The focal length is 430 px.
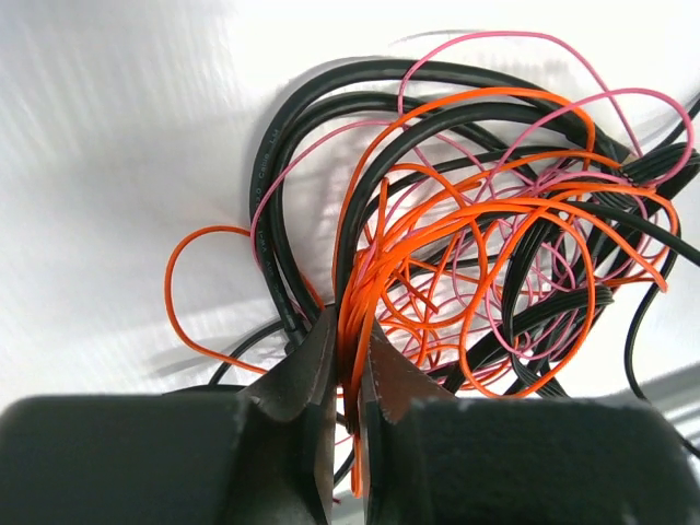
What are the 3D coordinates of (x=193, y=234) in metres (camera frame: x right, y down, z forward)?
(-0.052, -0.011, 0.140)

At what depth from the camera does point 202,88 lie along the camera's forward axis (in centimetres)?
12.2

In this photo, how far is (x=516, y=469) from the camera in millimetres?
30

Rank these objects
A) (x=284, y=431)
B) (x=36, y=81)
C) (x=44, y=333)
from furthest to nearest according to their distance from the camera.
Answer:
1. (x=44, y=333)
2. (x=36, y=81)
3. (x=284, y=431)

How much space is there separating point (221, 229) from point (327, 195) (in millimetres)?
37

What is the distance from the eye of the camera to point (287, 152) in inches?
5.19

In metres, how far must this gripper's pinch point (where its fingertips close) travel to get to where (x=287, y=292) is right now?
0.02

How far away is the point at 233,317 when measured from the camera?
16.1 centimetres

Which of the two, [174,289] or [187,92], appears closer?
[187,92]

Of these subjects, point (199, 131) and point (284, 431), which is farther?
point (199, 131)

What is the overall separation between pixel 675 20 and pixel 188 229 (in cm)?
18.8

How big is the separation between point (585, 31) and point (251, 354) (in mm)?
170

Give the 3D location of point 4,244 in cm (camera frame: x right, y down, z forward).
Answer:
(-10.4, -0.7, 12.7)

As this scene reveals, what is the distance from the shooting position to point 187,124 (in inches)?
4.94

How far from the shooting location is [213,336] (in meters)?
0.16

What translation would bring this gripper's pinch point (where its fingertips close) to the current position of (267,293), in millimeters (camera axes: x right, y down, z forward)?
(-30, -8, 11)

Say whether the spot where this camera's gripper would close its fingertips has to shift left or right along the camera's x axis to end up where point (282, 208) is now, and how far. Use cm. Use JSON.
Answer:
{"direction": "left", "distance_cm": 2.2}

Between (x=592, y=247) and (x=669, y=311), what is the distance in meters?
0.11

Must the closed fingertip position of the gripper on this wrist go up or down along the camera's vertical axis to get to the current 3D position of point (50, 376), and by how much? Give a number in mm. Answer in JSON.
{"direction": "down", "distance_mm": 21}

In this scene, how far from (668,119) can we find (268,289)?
6.92 inches

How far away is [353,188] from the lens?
5.52 inches

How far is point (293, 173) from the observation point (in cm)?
14.1

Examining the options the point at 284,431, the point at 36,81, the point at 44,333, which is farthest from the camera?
the point at 44,333

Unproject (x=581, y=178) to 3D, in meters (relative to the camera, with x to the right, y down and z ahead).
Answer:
(0.081, -0.032, 0.152)

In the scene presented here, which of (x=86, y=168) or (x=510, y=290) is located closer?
(x=86, y=168)

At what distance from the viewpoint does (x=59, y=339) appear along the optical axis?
0.15 metres
